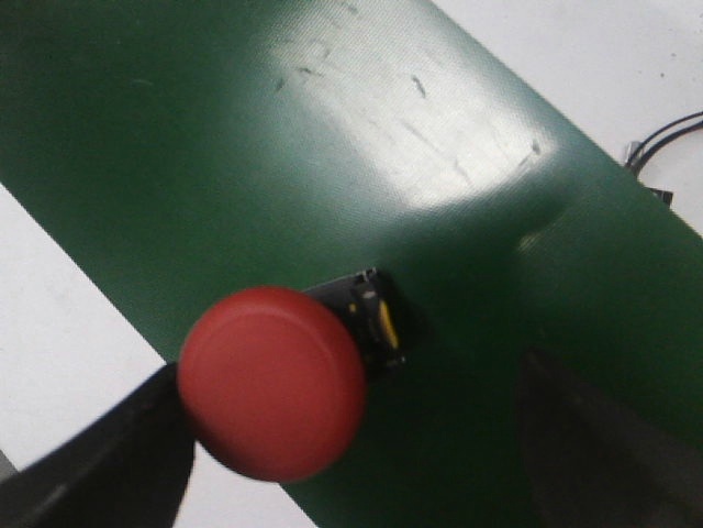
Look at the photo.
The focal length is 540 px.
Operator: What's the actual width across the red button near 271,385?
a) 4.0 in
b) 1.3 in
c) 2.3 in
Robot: b
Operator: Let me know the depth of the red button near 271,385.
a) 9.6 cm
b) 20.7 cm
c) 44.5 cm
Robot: a
